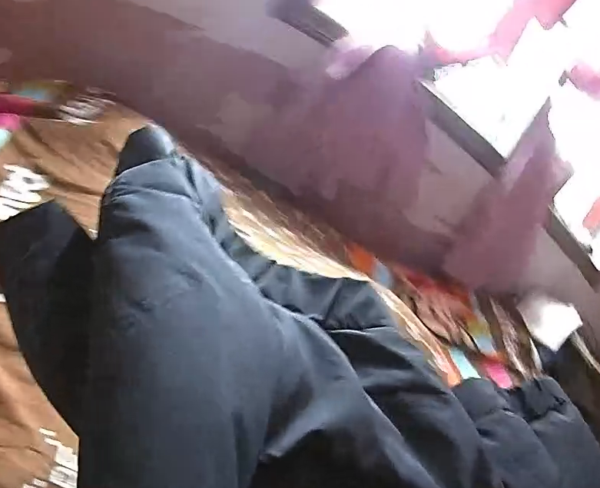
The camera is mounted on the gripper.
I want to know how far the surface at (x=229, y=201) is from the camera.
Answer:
103.2 centimeters
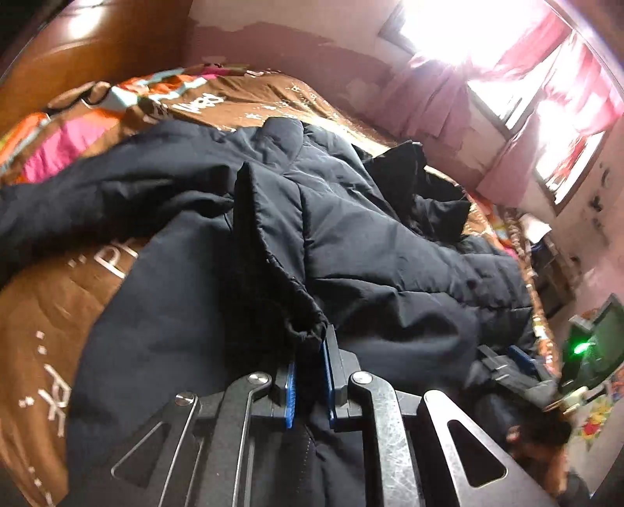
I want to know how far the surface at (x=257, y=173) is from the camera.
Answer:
13.0 centimeters
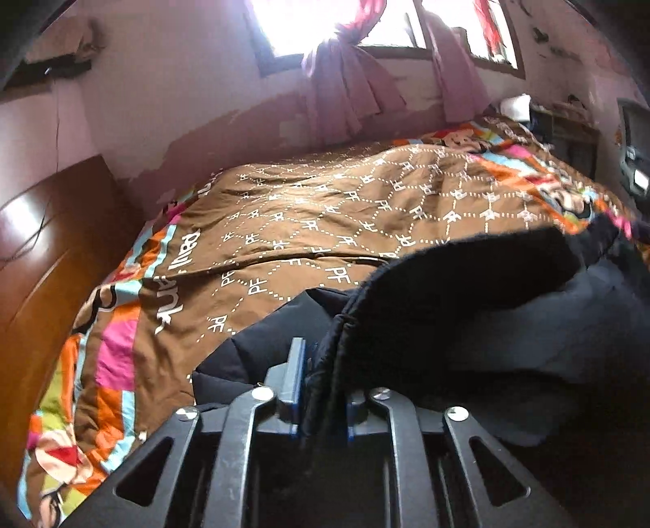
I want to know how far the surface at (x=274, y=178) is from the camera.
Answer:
77.1 centimeters
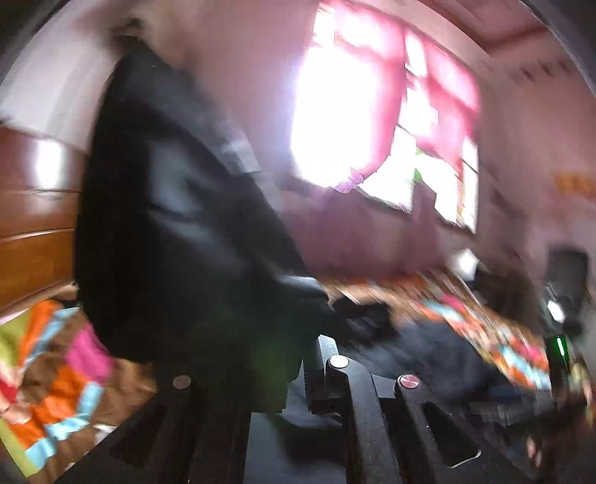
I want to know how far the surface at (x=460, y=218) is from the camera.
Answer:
158.9 centimeters
